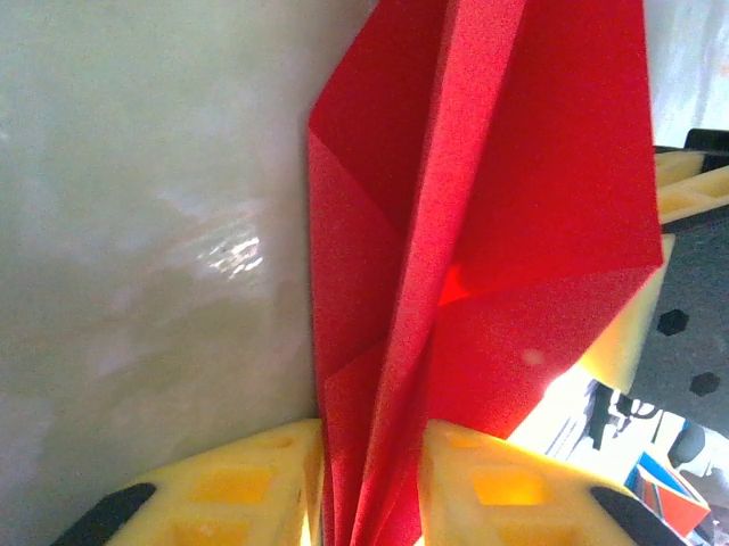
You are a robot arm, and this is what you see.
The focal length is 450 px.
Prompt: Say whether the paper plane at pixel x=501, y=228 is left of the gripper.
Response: Nope

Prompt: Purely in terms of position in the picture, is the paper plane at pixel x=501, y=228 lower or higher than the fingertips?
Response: Higher

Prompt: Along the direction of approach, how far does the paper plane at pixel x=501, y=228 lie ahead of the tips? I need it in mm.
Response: 10mm

